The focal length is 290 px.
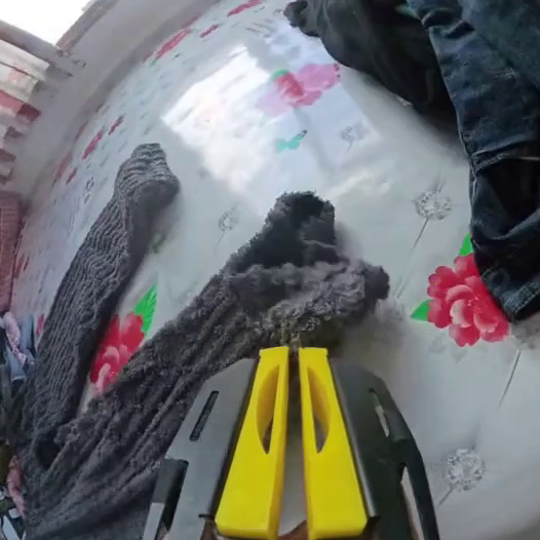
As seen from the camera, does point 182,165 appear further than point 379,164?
Yes

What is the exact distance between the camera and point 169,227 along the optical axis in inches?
18.33

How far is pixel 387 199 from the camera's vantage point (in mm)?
290

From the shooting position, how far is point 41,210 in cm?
121.9

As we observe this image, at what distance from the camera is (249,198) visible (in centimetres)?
39.0

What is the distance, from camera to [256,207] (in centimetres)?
37.8

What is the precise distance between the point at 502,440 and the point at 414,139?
1.029 feet

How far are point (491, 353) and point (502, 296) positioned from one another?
0.047m

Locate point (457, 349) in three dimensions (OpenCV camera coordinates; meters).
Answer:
(0.155, 0.056, 0.204)

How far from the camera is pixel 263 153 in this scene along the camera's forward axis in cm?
41.5

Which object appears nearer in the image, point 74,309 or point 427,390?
point 427,390

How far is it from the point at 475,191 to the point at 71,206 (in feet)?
3.587

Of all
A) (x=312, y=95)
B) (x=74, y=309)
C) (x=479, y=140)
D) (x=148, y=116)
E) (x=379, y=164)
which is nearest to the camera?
(x=479, y=140)

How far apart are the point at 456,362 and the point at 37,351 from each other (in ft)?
2.990

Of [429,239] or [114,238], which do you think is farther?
[114,238]

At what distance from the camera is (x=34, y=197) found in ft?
4.839

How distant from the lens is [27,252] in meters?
1.167

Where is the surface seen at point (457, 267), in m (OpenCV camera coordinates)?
(0.165, -0.011, 0.231)

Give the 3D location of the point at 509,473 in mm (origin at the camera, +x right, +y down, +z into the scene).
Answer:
(189, 139, 137)

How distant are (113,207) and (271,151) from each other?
37.5cm

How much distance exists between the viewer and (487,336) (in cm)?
19.5

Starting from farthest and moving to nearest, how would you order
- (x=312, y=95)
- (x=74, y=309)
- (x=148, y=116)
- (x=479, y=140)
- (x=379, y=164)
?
(x=148, y=116) > (x=74, y=309) > (x=312, y=95) > (x=379, y=164) > (x=479, y=140)

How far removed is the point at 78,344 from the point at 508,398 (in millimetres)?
625
